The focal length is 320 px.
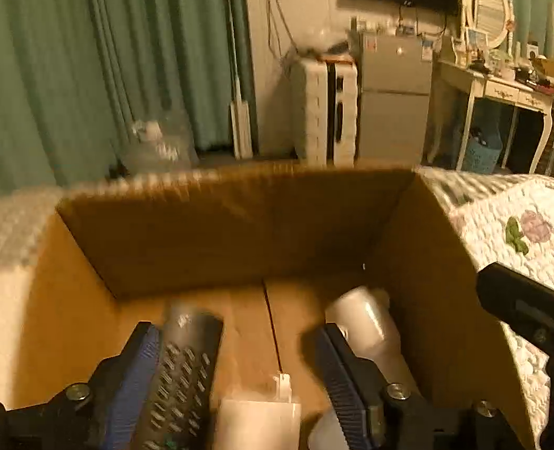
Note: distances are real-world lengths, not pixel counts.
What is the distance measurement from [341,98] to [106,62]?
1372 mm

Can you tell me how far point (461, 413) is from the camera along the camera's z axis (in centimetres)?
6.9

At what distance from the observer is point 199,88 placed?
5.925 ft

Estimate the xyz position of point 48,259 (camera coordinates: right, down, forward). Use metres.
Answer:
(-0.111, 0.015, 0.129)

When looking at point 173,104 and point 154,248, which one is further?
point 173,104

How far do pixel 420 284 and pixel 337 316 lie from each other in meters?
0.057

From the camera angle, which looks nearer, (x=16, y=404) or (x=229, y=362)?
(x=16, y=404)

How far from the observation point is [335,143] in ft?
5.211

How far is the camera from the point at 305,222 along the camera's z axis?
0.205 metres

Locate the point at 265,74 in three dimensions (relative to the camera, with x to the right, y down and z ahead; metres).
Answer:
(-0.045, -0.883, 1.761)

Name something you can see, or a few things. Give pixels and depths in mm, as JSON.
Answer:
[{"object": "white charger", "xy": [256, 439], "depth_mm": 150}, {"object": "black remote", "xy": [174, 418], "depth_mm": 157}, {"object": "cardboard box", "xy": [248, 223], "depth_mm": 193}]

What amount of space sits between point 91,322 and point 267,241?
0.124 m

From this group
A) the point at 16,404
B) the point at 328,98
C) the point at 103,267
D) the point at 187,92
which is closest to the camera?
the point at 16,404

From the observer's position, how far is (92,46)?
4.833ft

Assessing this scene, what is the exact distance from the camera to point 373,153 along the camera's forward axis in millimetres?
1647

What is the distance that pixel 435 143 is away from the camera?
1868 mm

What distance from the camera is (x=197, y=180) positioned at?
16.4cm

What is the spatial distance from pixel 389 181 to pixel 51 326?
7.99 inches
